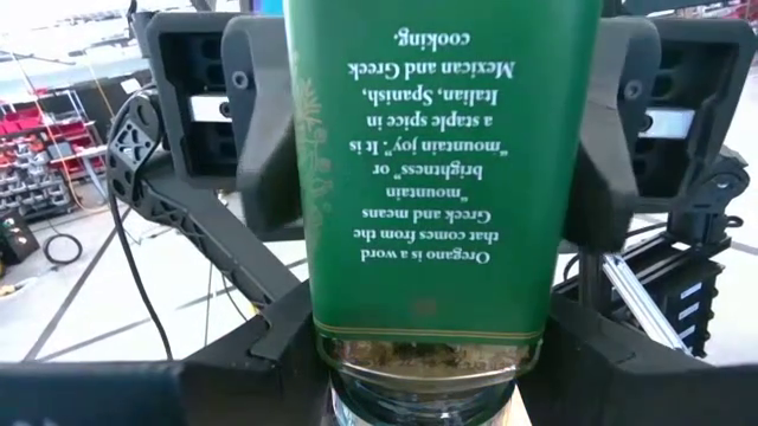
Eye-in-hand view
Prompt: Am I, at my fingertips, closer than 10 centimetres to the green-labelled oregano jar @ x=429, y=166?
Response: Yes

